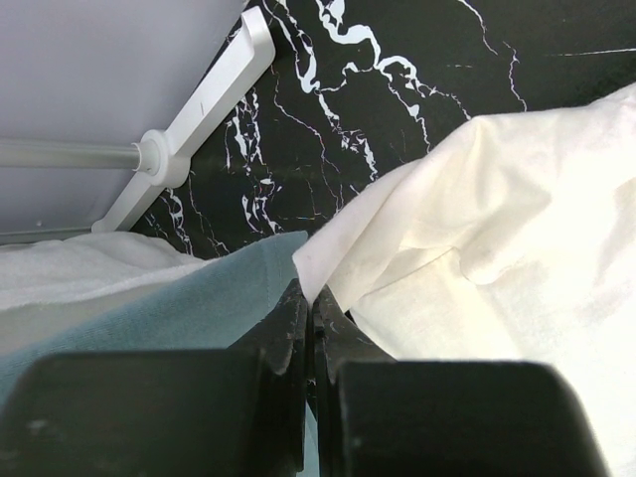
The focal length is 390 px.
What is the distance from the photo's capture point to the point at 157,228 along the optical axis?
446 millimetres

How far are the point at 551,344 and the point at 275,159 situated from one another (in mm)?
227

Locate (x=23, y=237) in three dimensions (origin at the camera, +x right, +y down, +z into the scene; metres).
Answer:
(-0.344, -0.006, 0.445)

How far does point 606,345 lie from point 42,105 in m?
0.415

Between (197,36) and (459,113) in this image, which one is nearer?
(459,113)

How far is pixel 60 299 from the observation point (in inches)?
6.30

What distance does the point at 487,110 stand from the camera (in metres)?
0.206

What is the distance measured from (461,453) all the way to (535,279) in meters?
0.174

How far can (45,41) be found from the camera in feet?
0.897

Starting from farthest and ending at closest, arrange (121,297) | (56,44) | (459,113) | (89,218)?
(89,218) > (56,44) > (459,113) > (121,297)

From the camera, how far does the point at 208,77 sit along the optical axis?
0.330 meters

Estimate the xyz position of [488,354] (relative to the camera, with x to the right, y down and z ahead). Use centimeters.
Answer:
(8.6, 5.7, 19.7)

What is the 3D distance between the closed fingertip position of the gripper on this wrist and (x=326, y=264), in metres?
0.014

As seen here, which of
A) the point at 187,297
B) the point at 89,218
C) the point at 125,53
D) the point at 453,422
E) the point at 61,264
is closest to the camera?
the point at 453,422

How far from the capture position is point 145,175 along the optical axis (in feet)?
1.305

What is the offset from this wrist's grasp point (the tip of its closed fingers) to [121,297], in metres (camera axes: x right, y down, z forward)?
(-0.090, 0.007, 0.031)

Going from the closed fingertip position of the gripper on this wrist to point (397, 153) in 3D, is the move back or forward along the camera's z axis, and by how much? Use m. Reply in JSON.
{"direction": "forward", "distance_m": 0.093}

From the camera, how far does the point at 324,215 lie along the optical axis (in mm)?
284

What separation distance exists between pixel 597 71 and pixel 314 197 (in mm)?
180

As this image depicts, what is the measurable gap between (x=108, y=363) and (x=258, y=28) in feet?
0.970

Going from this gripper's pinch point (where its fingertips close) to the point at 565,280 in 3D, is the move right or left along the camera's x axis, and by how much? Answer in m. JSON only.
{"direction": "right", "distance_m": 0.114}

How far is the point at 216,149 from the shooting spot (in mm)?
363

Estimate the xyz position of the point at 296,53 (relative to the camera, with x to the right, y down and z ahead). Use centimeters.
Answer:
(-1.7, -14.2, 28.9)

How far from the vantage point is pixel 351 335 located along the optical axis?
0.305ft

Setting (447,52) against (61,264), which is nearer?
(447,52)

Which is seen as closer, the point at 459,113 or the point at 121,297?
the point at 121,297

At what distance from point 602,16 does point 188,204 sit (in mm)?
353
